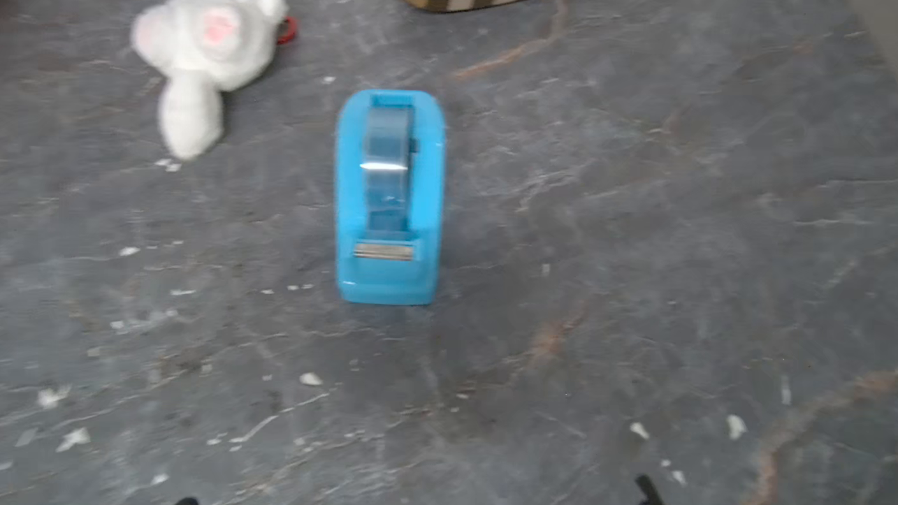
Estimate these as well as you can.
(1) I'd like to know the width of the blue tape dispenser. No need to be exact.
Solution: 5 cm
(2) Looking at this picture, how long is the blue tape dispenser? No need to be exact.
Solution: 10 cm
